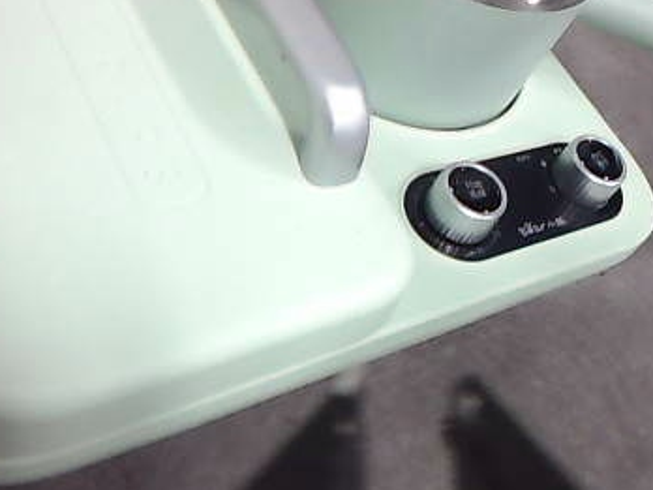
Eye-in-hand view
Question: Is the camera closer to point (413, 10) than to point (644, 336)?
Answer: yes

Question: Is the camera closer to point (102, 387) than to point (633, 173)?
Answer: yes

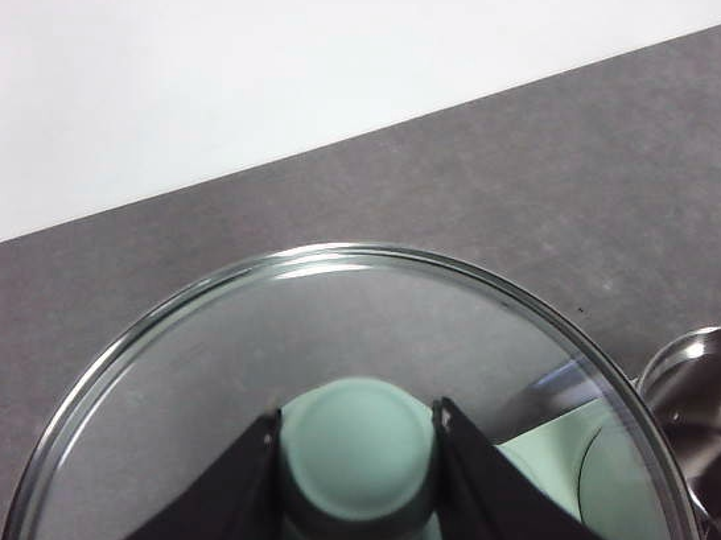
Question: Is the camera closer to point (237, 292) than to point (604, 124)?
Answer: yes

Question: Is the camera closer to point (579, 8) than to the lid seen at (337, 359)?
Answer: no

